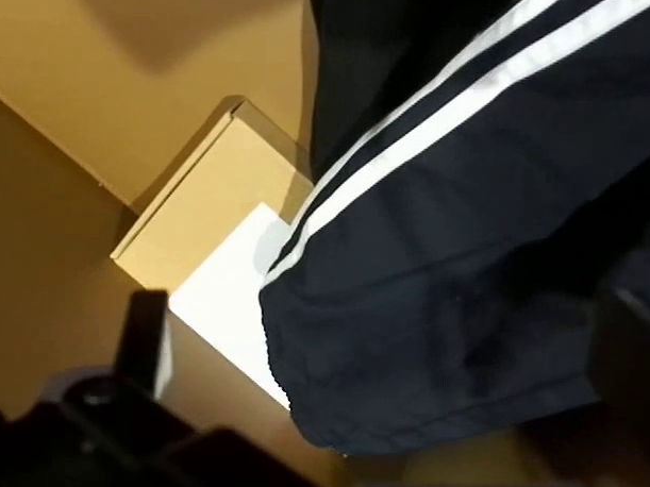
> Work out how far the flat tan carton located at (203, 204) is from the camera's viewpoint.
Around 50.3 centimeters.
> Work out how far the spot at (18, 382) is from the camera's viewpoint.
Around 42.1 centimeters.
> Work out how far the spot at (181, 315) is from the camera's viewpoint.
Around 55.8 centimeters.
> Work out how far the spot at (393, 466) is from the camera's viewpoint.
Around 53.8 centimeters.
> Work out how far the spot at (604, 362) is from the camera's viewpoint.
Around 16.3 centimeters.
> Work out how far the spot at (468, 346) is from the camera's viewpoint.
Around 40.0 centimeters.
